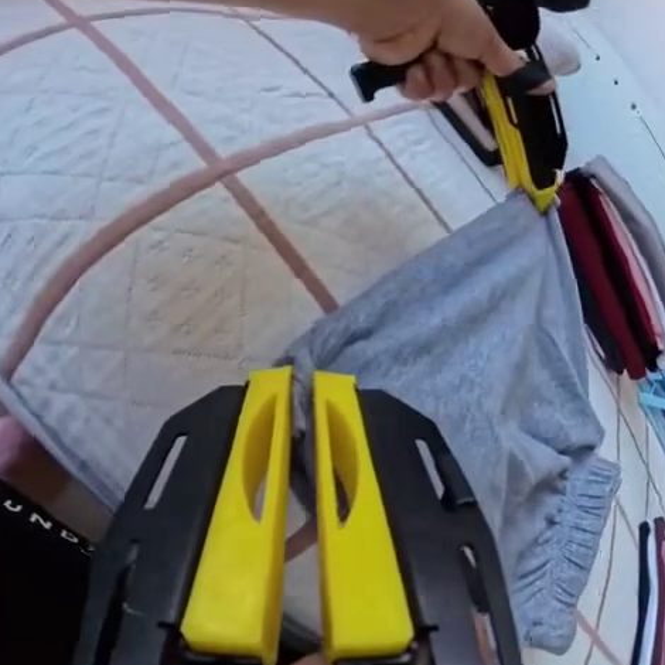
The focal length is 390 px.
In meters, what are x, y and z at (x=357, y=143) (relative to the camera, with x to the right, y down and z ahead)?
(0.023, -0.163, 0.330)

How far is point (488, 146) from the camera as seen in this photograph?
1.682ft

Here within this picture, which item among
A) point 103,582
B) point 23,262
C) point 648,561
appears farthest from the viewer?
point 648,561

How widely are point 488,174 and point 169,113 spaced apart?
439mm

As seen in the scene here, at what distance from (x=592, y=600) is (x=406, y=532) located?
1.353 feet

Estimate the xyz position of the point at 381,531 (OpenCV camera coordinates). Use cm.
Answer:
(1.0, 3.8, 7.1)

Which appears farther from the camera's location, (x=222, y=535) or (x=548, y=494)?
(x=548, y=494)

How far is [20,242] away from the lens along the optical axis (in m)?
0.162

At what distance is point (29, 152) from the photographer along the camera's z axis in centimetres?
16.9

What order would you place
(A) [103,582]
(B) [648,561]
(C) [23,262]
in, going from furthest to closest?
(B) [648,561] → (C) [23,262] → (A) [103,582]

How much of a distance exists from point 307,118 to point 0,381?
28.6cm

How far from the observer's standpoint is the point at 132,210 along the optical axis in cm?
18.6

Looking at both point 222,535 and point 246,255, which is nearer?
point 222,535

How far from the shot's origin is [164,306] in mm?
182

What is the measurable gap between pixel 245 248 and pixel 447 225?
0.221 meters

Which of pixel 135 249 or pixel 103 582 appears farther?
pixel 135 249

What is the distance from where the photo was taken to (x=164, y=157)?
0.684 ft

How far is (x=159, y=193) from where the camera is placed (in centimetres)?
19.8

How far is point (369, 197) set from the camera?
11.94 inches

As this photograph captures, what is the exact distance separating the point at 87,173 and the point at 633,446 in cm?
76.1

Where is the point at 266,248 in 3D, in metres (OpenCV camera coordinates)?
(-0.036, -0.049, 0.224)

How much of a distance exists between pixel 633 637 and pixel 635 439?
0.327 meters

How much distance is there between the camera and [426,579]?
2.43 inches
